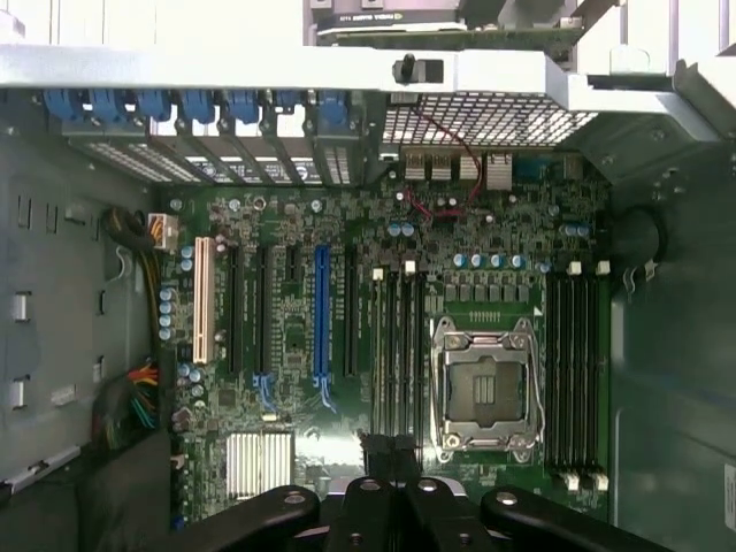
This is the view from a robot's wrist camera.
Q1. Give me the range from the camera to the CPU socket.
A1. About 0.320 meters.

Q2. Find the true width of the CPU socket.
A2. It measures about 0.072 meters.

